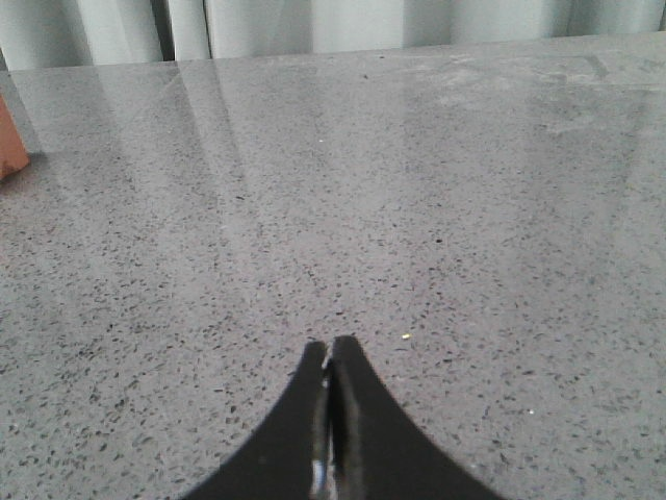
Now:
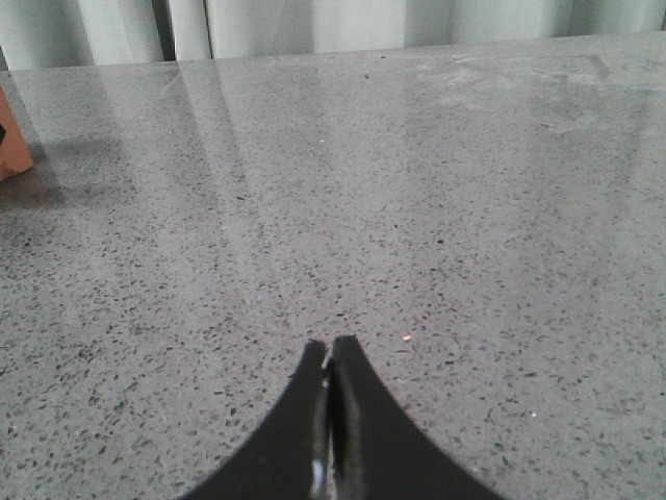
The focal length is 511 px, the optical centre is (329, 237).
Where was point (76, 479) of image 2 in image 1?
[77, 476]
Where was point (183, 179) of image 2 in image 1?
[183, 179]
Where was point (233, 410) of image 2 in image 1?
[233, 408]
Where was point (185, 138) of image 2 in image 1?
[185, 137]
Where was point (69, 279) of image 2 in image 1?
[69, 278]
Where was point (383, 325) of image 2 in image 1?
[382, 324]
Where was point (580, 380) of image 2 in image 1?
[577, 378]
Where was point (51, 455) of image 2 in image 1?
[52, 452]
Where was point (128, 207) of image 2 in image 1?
[128, 207]
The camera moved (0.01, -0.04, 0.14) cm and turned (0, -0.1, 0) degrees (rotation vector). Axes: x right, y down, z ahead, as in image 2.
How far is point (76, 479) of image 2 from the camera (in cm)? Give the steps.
Same point in image 1: (77, 476)
Lens distortion: small
Without the rotation = (77, 476) rotated by (0, 0.1, 0) degrees = (78, 476)
Parallax in y = 476 - 479 = -3 px, too small to triangulate
Estimated depth ≈ 16.3 cm
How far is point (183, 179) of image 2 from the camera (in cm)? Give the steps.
Same point in image 1: (183, 179)
Lens distortion: small
Without the rotation = (183, 179) rotated by (0, 0.1, 0) degrees = (184, 179)
Parallax in x = 184 - 183 = 1 px, too small to triangulate
Estimated depth ≈ 34.4 cm
